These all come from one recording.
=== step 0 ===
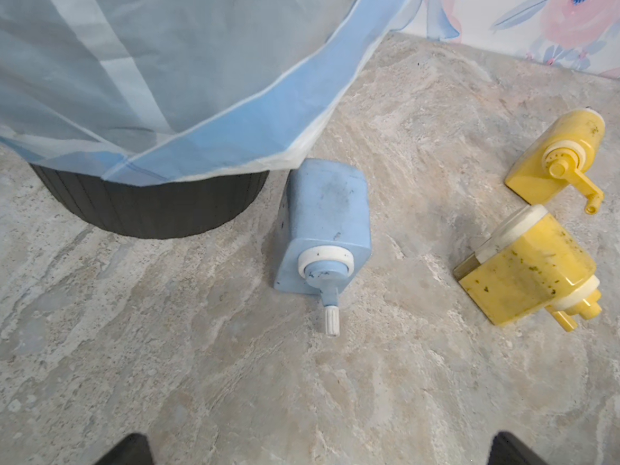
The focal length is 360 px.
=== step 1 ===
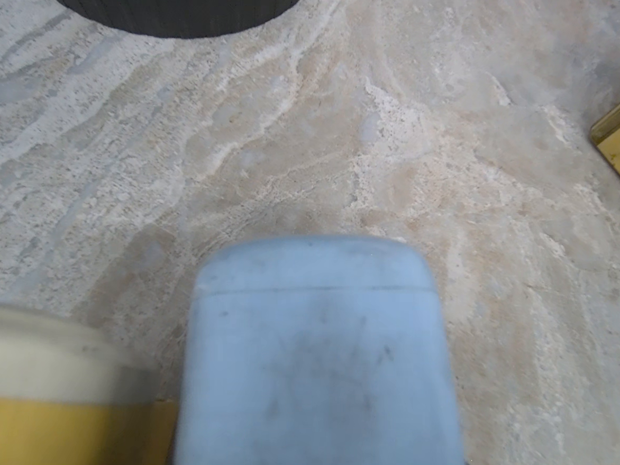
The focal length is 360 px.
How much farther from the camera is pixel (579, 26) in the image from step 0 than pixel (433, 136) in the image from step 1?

38.5 centimetres

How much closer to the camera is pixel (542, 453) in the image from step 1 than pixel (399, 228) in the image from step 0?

19.3 centimetres

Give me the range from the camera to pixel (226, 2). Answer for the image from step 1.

About 18.6 centimetres

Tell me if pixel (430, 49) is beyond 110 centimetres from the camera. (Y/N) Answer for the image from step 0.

N

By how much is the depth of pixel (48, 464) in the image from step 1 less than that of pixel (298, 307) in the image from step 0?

20.8 centimetres

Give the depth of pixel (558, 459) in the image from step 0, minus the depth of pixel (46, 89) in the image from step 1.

8.2 centimetres

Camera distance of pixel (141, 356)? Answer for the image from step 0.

About 22.8 centimetres

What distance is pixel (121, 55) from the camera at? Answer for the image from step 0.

About 12.4 centimetres

